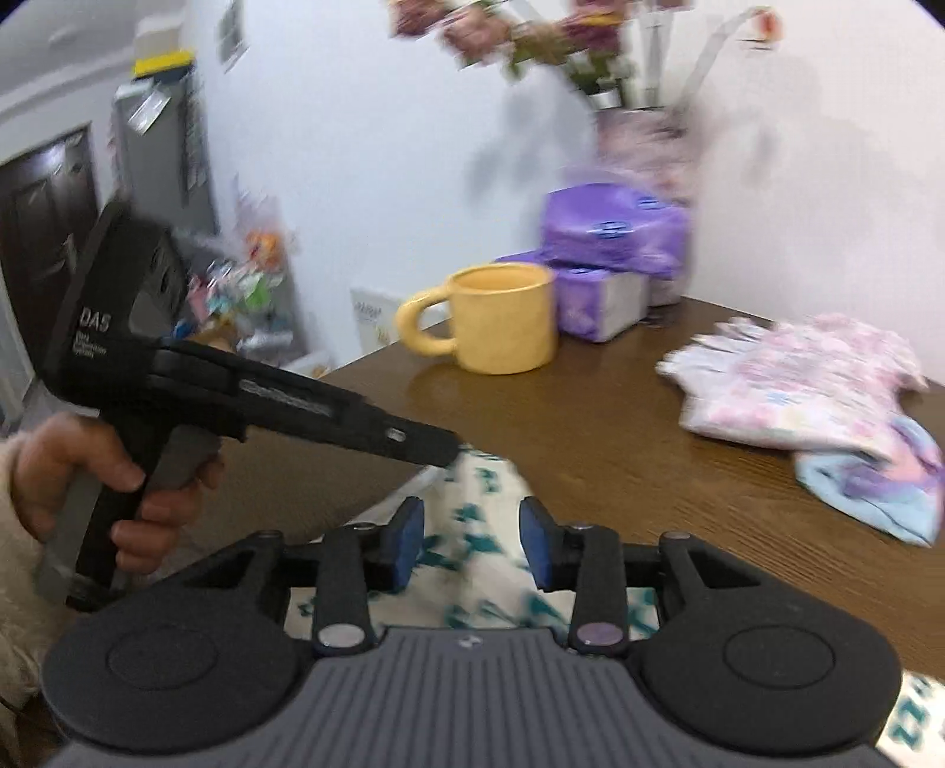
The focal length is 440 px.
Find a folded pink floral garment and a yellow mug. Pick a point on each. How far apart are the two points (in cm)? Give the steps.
Folded pink floral garment: pixel (792, 383), depth ≈ 25.4 cm
Yellow mug: pixel (502, 320), depth ≈ 36.0 cm
Gap in the image plane ≈ 20.9 cm
Depth gap = 36.0 - 25.4 = 10.6 cm
Straight-line distance = √(gap in the image plane² + depth gap²) = √(20.9² + 10.6²) = 23.4 cm
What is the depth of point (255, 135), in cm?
133.2
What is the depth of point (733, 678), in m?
0.04
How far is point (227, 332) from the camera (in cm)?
159.3
